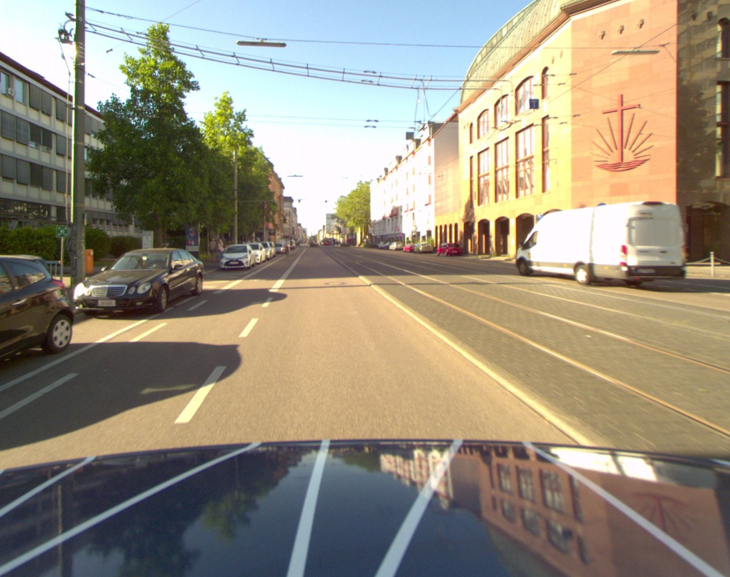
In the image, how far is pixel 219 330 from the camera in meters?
7.45

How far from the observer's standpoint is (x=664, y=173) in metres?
22.9

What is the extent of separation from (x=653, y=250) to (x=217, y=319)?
1168 centimetres

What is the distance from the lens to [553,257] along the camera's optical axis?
15.7 meters

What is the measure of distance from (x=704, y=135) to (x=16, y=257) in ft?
117

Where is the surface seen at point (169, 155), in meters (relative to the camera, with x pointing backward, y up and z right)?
(-20.86, 7.68, -11.39)

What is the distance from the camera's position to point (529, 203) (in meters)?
31.0

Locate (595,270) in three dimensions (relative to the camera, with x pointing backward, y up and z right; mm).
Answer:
(-13479, 662, 7335)

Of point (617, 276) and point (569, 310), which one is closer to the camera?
point (569, 310)

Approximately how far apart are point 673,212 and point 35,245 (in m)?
23.3

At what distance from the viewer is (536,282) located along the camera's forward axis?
14.6 meters

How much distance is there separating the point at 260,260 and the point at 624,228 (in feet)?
68.7

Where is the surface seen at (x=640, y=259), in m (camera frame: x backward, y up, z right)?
(-11.86, 0.89, 7.68)

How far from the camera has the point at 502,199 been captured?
1411 inches

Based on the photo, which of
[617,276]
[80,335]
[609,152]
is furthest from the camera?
[609,152]

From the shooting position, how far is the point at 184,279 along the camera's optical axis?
33.0 feet

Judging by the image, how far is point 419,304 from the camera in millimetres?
9756

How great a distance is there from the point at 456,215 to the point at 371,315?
39.8m

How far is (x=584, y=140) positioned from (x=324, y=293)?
21.6m

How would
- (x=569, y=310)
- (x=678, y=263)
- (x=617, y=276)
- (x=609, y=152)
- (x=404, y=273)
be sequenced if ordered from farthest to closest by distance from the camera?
(x=609, y=152), (x=404, y=273), (x=617, y=276), (x=678, y=263), (x=569, y=310)

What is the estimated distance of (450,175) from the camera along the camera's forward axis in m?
53.6

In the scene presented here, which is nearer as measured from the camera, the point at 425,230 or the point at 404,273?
the point at 404,273

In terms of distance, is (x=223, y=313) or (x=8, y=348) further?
(x=223, y=313)
